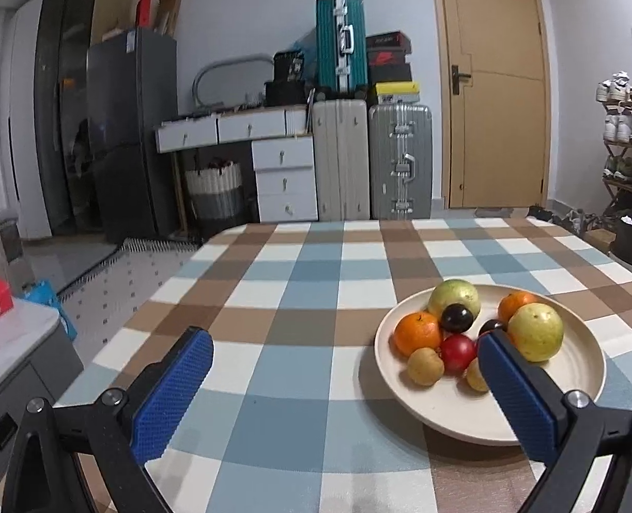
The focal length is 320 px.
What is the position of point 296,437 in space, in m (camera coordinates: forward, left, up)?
(0.191, 0.016, -0.123)

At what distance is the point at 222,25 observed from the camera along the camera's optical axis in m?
1.81

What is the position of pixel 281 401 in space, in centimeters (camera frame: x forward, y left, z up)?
(22.4, 2.8, -11.0)

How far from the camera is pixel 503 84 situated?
5.993ft

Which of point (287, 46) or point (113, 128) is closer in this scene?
point (113, 128)

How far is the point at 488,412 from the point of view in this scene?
0.596ft

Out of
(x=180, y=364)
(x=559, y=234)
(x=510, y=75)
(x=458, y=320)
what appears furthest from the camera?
(x=510, y=75)

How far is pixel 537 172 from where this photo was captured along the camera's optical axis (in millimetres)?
2068

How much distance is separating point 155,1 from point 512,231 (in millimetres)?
2875

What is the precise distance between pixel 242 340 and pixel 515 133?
2.53 m

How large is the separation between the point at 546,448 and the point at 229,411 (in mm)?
214

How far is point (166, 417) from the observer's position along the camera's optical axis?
0.08 metres

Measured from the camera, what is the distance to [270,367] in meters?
0.26

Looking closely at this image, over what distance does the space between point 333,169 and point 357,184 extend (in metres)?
0.16

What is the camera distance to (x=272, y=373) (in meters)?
0.25

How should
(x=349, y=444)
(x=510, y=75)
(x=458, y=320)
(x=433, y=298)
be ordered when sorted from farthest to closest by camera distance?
1. (x=510, y=75)
2. (x=433, y=298)
3. (x=458, y=320)
4. (x=349, y=444)

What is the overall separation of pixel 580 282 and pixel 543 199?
95.56 inches

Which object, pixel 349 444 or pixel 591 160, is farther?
pixel 591 160

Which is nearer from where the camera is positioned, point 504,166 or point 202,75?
point 202,75

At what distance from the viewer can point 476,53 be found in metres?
1.76

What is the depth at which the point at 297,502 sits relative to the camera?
5.65 inches

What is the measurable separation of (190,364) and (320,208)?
1751mm

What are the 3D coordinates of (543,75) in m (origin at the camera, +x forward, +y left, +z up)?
(1.734, -1.785, 1.428)
